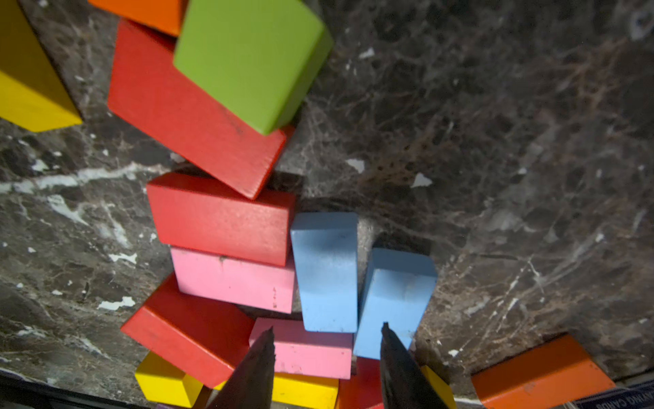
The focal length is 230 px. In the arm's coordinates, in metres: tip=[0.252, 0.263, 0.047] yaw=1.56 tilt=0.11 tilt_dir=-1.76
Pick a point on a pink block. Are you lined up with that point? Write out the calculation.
Pink block: at (219, 277)
Going straight down, the gripper lands at: (329, 301)
Gap right in the picture ≈ -0.055 m
Gap up in the picture ≈ 0.009 m
Picture right, in the arm's axes = (cos(yaw), sin(yaw)) = (cos(1.56), sin(1.56)) = (0.011, 1.000)
Picture up, in the arm's axes = (-sin(yaw), cos(yaw)) = (-1.000, 0.011)
Move = gap right × picture right + gap up × picture up = -0.055 × (0.011, 1.000) + 0.009 × (-1.000, 0.011) = (-0.010, -0.055) m
Goal = tip + move = (0.252, 0.263) + (-0.010, -0.055) = (0.242, 0.208) m
Distance to move = √((-0.010)² + (-0.055)²) = 0.056 m
Lined up (within 0.02 m)? 0.056 ≥ 0.02, so no
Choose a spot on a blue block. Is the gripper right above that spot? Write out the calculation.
Blue block: at (323, 233)
Going straight down, the gripper lands at: (329, 301)
Gap right in the picture ≈ -0.003 m
Gap up in the picture ≈ 0.037 m
Picture right, in the arm's axes = (cos(yaw), sin(yaw)) = (cos(1.56), sin(1.56)) = (0.011, 1.000)
Picture up, in the arm's axes = (-sin(yaw), cos(yaw)) = (-1.000, 0.011)
Move = gap right × picture right + gap up × picture up = -0.003 × (0.011, 1.000) + 0.037 × (-1.000, 0.011) = (-0.037, -0.003) m
Goal = tip + move = (0.252, 0.263) + (-0.037, -0.003) = (0.215, 0.260) m
Distance to move = √((-0.037)² + (-0.003)²) = 0.037 m
Lined up (within 0.02 m)? 0.037 ≥ 0.02, so no
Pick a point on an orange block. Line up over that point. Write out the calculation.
Orange block: at (550, 375)
Going straight down, the gripper lands at: (329, 301)
Gap right in the picture ≈ 0.119 m
Gap up in the picture ≈ -0.039 m
Picture right, in the arm's axes = (cos(yaw), sin(yaw)) = (cos(1.56), sin(1.56)) = (0.011, 1.000)
Picture up, in the arm's axes = (-sin(yaw), cos(yaw)) = (-1.000, 0.011)
Move = gap right × picture right + gap up × picture up = 0.119 × (0.011, 1.000) + (-0.039) × (-1.000, 0.011) = (0.040, 0.119) m
Goal = tip + move = (0.252, 0.263) + (0.040, 0.119) = (0.292, 0.382) m
Distance to move = √(0.040² + 0.119²) = 0.126 m
Lined up before moving (within 0.02 m)? 0.126 ≥ 0.02, so no
